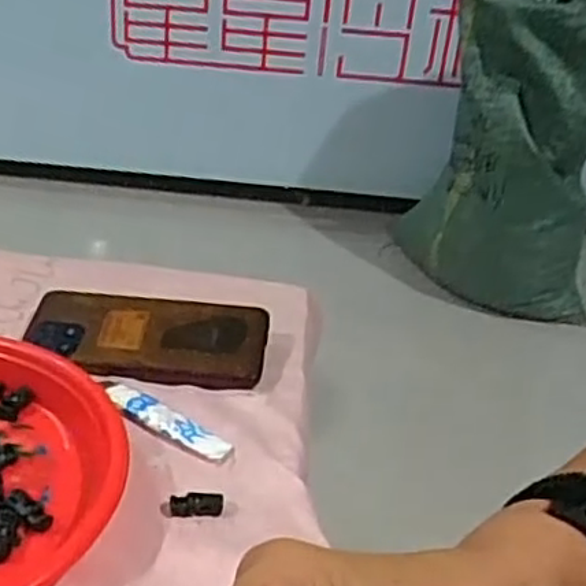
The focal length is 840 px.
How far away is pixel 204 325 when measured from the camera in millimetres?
582

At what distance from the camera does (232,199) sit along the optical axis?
7.302ft

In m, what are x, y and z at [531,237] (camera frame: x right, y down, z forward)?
(0.448, -0.100, 1.654)

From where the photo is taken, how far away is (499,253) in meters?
1.697

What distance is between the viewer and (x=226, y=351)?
56.1 cm

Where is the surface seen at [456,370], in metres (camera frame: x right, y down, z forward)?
(0.328, 0.160, 1.728)

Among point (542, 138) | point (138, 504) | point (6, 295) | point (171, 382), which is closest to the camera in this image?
point (138, 504)

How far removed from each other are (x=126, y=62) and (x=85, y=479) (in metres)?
1.763

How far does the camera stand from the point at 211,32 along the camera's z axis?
2.022 meters

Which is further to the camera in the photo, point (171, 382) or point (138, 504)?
point (171, 382)

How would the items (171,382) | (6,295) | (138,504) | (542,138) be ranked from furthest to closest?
(542,138) → (6,295) → (171,382) → (138,504)

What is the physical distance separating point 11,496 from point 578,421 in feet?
4.974

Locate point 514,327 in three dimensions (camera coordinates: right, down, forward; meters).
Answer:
(0.448, 0.076, 1.767)

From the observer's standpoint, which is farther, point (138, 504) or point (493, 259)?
point (493, 259)

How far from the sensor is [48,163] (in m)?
2.204

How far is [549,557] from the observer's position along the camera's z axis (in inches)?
11.06

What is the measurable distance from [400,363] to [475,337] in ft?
0.554

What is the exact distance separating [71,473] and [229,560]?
101 millimetres

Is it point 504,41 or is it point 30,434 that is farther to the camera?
point 504,41

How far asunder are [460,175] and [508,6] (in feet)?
1.023

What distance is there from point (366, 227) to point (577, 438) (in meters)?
0.709

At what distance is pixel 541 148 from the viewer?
1582mm

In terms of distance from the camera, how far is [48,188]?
220.7 cm
